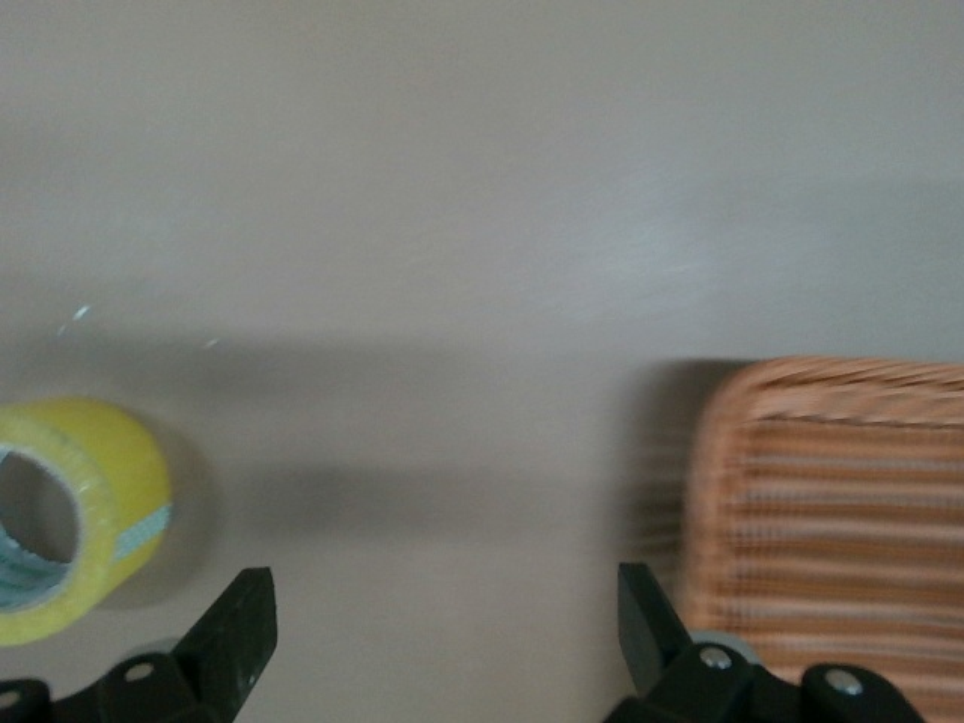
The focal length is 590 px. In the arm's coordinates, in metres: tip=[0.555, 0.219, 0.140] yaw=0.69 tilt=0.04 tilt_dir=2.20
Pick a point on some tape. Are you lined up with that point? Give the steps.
Tape: at (88, 445)
Going straight down, the gripper lands at: (461, 458)
Error right in the image ≈ -0.167 m
Error up in the image ≈ 0.017 m
Image right, in the arm's axes = (cos(yaw), sin(yaw)) = (cos(0.69), sin(0.69)) = (0.771, 0.637)
Image up, in the arm's axes = (-sin(yaw), cos(yaw)) = (-0.637, 0.771)
Move = error right × image right + error up × image up = -0.167 × (0.771, 0.637) + 0.017 × (-0.637, 0.771) = (-0.140, -0.093) m
Target = tip + move = (0.555, 0.219) + (-0.140, -0.093) = (0.415, 0.126) m
Length of the move = √((-0.140)² + (-0.093)²) = 0.168 m
Lined up (within 0.02 m)? 0.168 ≥ 0.02, so no
